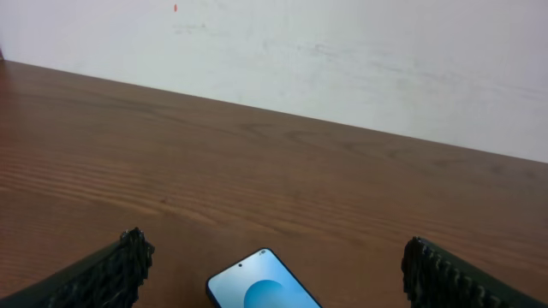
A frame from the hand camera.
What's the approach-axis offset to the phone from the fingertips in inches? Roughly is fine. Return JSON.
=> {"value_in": 4}
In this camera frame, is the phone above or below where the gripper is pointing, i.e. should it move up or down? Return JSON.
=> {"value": "down"}
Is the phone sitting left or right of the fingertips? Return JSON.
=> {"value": "left"}
